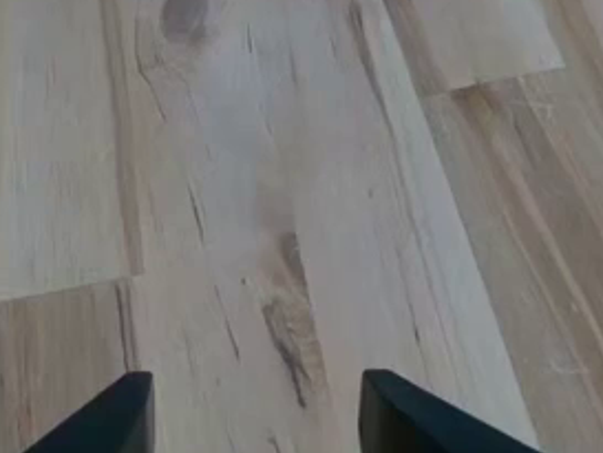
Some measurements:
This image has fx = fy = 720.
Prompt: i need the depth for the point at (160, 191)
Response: Seen from the camera, the point at (160, 191) lies at a depth of 21.3 centimetres.

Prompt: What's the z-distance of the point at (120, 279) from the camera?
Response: Looking through the camera, the point at (120, 279) is about 19.7 centimetres away.

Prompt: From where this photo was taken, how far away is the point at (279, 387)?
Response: Looking through the camera, the point at (279, 387) is about 17.8 centimetres away.

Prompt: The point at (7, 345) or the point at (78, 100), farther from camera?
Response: When the point at (7, 345) and the point at (78, 100) are compared by camera distance, the farther is the point at (78, 100).

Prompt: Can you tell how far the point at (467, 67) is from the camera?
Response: From the viewpoint of this photo, the point at (467, 67) is 23.2 centimetres away.

